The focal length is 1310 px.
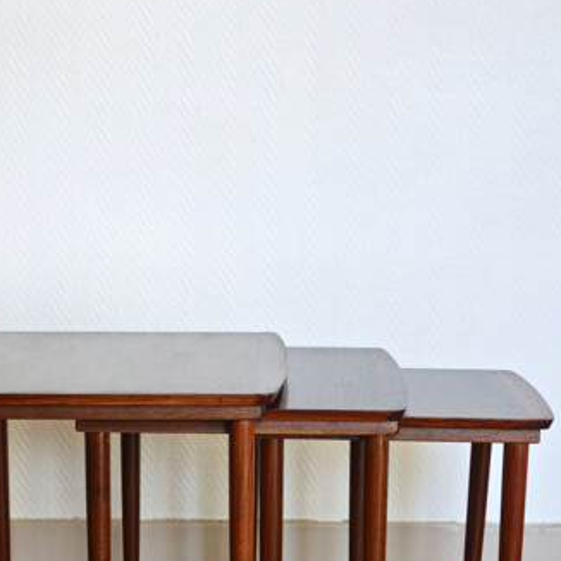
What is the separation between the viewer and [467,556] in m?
2.15

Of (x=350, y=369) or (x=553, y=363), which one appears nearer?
(x=350, y=369)

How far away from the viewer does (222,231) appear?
2.54 metres

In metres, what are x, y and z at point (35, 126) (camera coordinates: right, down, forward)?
(-0.47, -0.29, 2.52)

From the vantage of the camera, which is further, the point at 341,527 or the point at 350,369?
the point at 341,527

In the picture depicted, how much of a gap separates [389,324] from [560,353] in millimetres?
340

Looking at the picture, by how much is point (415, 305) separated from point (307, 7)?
23.6 inches

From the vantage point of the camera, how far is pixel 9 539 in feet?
7.65

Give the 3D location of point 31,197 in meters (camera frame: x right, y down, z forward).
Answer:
(-0.48, -0.16, 2.53)

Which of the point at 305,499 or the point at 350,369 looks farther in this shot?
the point at 305,499

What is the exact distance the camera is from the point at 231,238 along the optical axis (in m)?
2.55

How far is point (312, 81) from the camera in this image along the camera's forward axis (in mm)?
2528

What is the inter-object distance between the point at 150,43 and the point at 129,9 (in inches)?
2.9

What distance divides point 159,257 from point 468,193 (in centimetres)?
61

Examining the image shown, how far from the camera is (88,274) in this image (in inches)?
100

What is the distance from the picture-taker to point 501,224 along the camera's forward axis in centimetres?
256

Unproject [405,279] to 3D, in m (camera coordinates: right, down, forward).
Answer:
(0.24, 0.00, 2.56)

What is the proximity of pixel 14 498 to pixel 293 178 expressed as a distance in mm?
835

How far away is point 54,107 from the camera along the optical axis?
2522mm

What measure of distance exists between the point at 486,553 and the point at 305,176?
0.83 meters

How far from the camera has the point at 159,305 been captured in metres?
2.55
